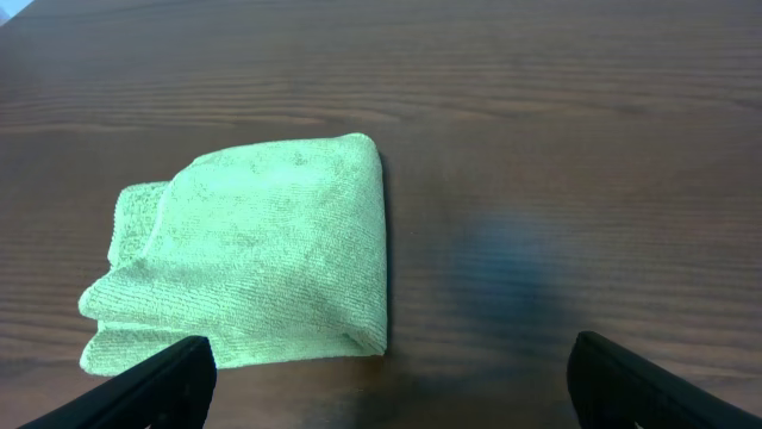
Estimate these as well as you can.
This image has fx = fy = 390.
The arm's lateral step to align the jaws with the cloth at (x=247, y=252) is 3in left.
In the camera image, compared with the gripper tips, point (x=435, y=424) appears lower.
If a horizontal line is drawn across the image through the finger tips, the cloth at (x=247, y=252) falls above it.
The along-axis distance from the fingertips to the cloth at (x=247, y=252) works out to 4in.
